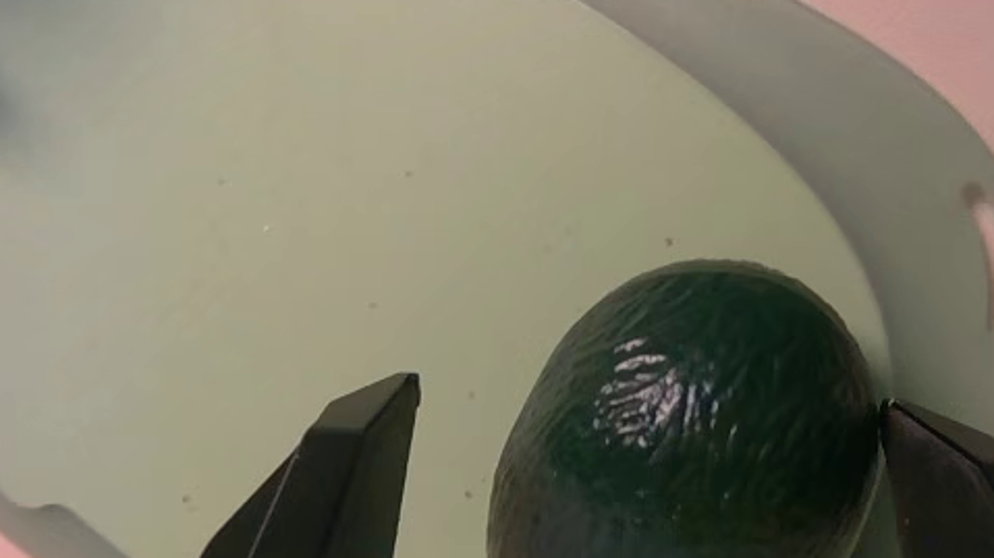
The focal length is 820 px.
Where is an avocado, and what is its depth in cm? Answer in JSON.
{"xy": [685, 478], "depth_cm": 10.3}
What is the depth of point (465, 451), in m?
0.19
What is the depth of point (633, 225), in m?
0.17
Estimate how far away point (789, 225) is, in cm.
16.3
